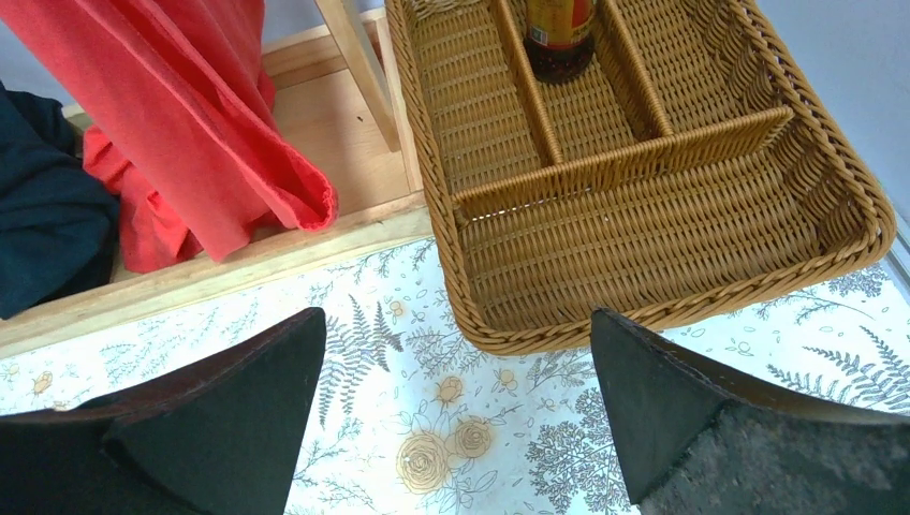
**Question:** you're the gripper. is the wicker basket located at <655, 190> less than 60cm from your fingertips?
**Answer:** yes

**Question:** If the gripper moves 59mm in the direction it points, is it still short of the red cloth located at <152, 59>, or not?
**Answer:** yes

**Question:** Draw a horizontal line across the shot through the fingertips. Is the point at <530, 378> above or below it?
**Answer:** below

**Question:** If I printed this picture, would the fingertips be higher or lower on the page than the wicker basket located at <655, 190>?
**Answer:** lower

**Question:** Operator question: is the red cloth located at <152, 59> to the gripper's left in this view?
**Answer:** yes

